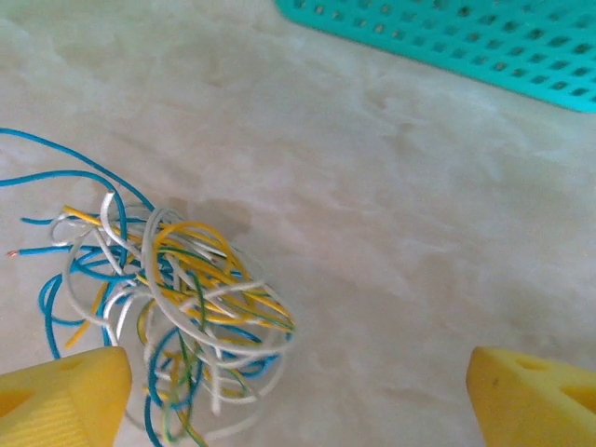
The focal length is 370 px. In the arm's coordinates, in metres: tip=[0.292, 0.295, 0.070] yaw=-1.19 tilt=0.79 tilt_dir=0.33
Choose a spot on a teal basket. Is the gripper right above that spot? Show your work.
Teal basket: pixel (528, 47)
Where the gripper would land: (291, 362)
Offset right in the image ≈ 0.105 m
Offset up in the image ≈ 0.133 m
Image right, in the arm's axes = (cos(yaw), sin(yaw)) = (cos(-1.19), sin(-1.19)) = (0.372, -0.928)
Image up, in the arm's axes = (-sin(yaw), cos(yaw)) = (0.928, 0.372)
Move = offset right × image right + offset up × image up = 0.105 × (0.372, -0.928) + 0.133 × (0.928, 0.372) = (0.162, -0.048) m
Target = tip + move = (0.292, 0.295) + (0.162, -0.048) = (0.454, 0.247) m
Length of the move = √(0.162² + (-0.048)²) = 0.169 m
Lined up (within 0.02 m)? 0.169 ≥ 0.02, so no
